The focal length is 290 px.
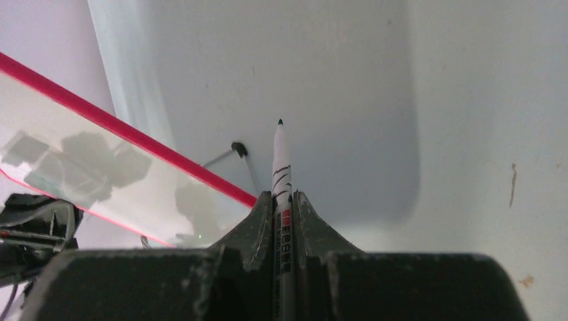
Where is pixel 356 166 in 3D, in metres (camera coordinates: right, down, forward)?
(0.058, 0.004, 0.239)

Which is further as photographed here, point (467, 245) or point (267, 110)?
point (267, 110)

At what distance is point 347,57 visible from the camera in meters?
0.22

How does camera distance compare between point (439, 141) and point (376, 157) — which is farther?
point (376, 157)

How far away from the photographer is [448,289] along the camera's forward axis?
0.03 meters

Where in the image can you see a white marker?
[280,167]

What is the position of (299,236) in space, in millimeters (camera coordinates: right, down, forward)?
(4, 22, 85)

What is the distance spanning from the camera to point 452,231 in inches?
7.67

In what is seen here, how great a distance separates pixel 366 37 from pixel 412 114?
0.06m

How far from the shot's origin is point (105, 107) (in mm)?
787

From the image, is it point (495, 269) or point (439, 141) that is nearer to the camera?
point (495, 269)

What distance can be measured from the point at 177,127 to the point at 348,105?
1.142ft

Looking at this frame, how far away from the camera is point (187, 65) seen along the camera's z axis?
405 millimetres

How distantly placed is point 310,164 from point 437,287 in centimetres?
24.6

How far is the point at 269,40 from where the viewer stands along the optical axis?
0.27 m

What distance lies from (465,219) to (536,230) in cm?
3.6

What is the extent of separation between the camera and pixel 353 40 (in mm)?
210

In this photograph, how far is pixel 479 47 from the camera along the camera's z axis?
15.7cm
